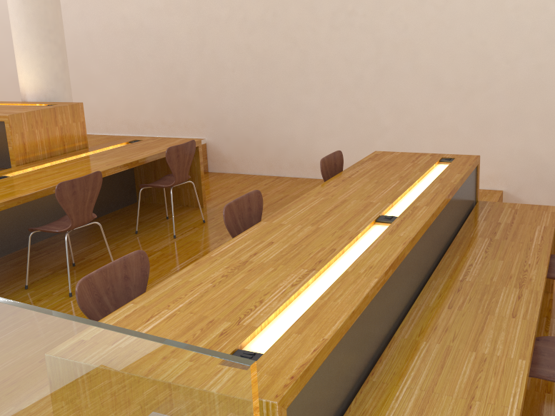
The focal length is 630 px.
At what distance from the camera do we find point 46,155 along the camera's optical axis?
5000 millimetres

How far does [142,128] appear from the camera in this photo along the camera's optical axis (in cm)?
732

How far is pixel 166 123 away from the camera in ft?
23.5

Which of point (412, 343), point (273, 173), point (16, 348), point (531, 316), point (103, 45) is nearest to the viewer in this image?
point (16, 348)

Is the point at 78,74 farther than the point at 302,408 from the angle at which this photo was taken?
Yes

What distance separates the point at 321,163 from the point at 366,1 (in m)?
2.49

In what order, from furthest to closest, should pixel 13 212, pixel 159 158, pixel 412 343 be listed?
pixel 159 158 → pixel 13 212 → pixel 412 343

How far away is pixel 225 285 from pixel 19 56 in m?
4.08

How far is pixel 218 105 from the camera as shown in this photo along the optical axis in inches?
267

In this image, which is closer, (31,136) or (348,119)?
(31,136)

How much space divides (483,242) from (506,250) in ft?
0.53

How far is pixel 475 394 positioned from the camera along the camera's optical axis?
2.12 meters

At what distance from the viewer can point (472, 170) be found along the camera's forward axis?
4066mm

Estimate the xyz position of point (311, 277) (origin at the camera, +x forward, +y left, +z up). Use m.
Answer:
(2.37, -0.13, -0.26)

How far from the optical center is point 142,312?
2158 mm

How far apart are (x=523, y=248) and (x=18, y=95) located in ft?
22.0

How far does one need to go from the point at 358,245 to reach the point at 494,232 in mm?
1337

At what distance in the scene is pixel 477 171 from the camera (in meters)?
4.32

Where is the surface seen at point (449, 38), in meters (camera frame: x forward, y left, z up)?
(5.54, -1.54, 1.51)

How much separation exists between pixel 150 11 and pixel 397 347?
215 inches

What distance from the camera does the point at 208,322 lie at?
206 cm

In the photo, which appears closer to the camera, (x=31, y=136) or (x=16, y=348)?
(x=16, y=348)

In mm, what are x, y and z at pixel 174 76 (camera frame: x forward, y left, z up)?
(6940, 1124, 1440)
